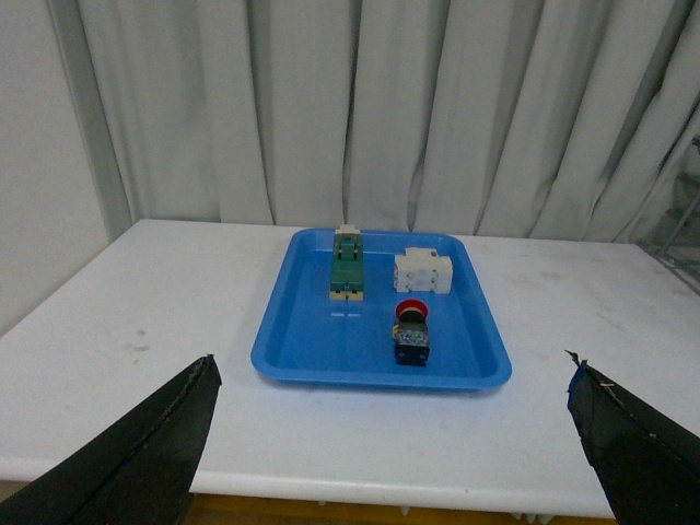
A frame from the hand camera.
Should the TCP slide left or right to align with the blue tray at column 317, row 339?
Answer:
Left.
Would the hand remain short of the blue tray following a 100 mm forward move along its axis? Reply YES or NO.
Answer:
YES.
